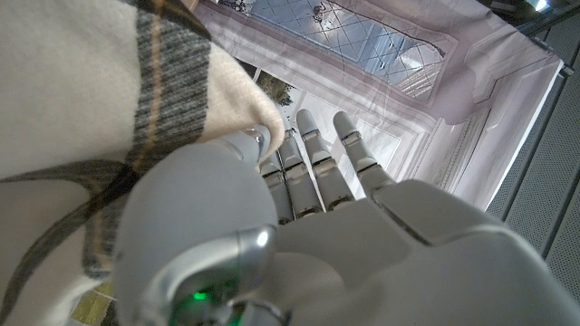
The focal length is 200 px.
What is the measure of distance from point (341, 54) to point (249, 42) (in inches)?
8.91

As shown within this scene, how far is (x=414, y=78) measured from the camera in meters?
0.49

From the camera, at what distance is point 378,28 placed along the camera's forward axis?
0.49m

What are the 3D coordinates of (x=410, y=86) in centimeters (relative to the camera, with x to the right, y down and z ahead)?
(30.4, -18.2, 48.8)

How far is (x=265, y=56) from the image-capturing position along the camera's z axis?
494 mm

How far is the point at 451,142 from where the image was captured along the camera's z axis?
0.50 metres

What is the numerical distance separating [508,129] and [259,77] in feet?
1.98

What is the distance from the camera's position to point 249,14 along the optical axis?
1.653ft

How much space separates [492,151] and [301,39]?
0.52 m

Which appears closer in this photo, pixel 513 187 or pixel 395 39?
pixel 395 39

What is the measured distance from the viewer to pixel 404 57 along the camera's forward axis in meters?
0.48

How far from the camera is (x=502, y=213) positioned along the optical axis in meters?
1.03

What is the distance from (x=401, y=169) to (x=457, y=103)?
0.20 metres

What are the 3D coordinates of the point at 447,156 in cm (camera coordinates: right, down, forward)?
(39.6, -2.7, 49.4)

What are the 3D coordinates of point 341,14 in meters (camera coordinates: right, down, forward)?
(0.138, -0.350, 0.498)

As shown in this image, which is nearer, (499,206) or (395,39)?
(395,39)

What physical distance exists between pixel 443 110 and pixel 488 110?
0.338ft

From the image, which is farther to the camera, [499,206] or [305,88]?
[499,206]

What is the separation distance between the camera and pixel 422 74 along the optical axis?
0.49m

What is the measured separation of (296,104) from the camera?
1.599ft
